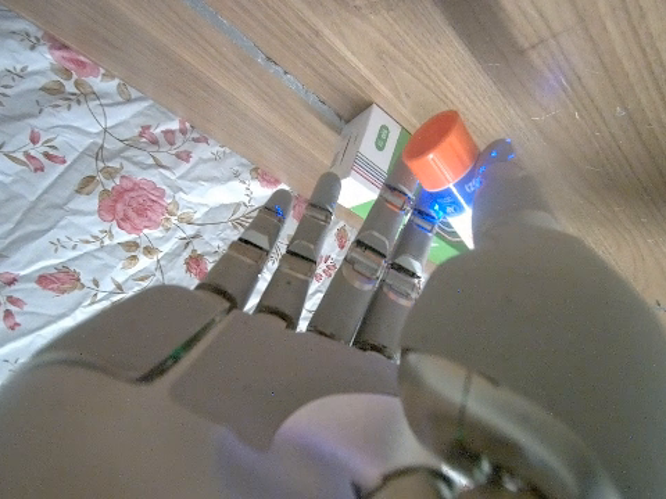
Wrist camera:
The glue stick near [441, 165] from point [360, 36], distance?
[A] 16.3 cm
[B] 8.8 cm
[A] 16.3 cm
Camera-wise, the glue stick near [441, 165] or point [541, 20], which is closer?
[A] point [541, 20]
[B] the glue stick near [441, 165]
[B] the glue stick near [441, 165]
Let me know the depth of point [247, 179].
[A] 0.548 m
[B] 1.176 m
[A] 0.548 m
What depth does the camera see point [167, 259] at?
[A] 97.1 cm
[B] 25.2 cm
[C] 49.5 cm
[C] 49.5 cm
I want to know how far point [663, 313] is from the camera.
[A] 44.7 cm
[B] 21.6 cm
[A] 44.7 cm
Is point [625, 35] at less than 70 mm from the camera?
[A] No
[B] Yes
[A] No
